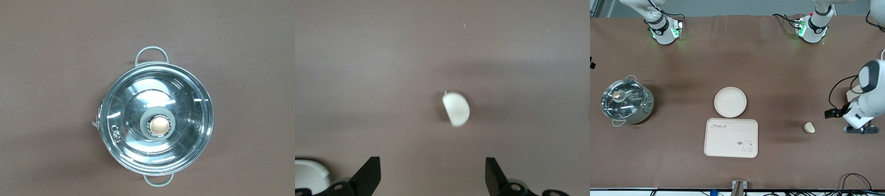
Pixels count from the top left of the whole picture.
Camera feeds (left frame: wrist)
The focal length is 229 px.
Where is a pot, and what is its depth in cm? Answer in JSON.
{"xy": [158, 125], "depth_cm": 42.9}
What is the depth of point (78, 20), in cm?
57.8
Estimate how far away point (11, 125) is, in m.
0.624
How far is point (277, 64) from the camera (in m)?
0.588
